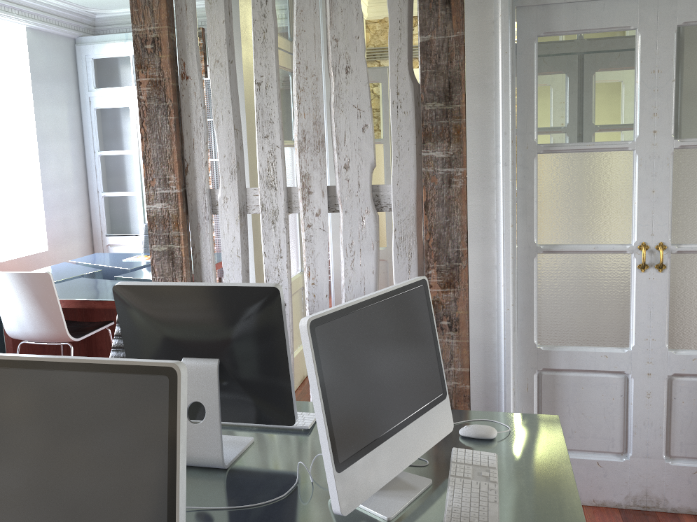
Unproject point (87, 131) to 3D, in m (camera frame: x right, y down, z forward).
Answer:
(-2.73, -1.36, 6.41)

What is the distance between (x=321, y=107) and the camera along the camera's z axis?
8.66 ft

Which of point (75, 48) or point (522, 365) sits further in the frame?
point (75, 48)

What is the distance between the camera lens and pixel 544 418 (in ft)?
6.19

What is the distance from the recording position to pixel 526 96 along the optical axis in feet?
8.04

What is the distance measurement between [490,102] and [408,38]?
434 millimetres

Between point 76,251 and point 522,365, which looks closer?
point 522,365

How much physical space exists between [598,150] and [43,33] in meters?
5.47

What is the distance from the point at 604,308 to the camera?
101 inches

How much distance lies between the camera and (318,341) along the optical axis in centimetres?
129

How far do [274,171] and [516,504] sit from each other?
68.9 inches

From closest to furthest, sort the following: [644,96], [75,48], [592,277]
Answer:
[644,96], [592,277], [75,48]

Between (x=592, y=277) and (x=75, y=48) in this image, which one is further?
(x=75, y=48)

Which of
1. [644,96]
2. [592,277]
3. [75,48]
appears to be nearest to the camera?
[644,96]

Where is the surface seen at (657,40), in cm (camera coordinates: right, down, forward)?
(117, -84, 231)

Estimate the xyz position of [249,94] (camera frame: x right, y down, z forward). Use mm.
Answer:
(-494, -829, 3034)

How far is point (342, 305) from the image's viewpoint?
1367mm

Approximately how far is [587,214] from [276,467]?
1.60 m

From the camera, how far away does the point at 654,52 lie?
232 cm

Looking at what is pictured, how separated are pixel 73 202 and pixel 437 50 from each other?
16.5 ft

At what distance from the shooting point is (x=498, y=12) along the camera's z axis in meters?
2.36

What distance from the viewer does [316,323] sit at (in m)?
1.29

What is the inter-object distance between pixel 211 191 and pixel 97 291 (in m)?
1.81
